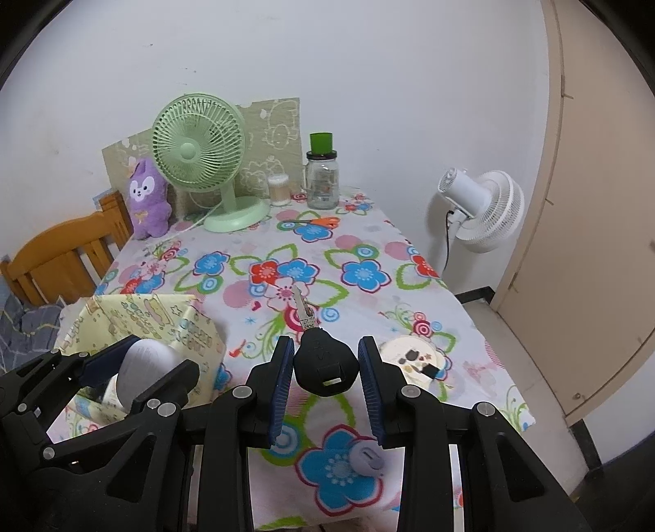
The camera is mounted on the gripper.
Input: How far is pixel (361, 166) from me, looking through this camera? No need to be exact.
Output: 69 cm
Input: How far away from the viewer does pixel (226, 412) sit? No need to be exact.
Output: 7 cm
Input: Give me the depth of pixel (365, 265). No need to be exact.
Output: 43 cm
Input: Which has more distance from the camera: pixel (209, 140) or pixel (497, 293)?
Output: pixel (497, 293)
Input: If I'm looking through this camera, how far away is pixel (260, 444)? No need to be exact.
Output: 7 cm
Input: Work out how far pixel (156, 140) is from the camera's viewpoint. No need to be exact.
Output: 36 cm
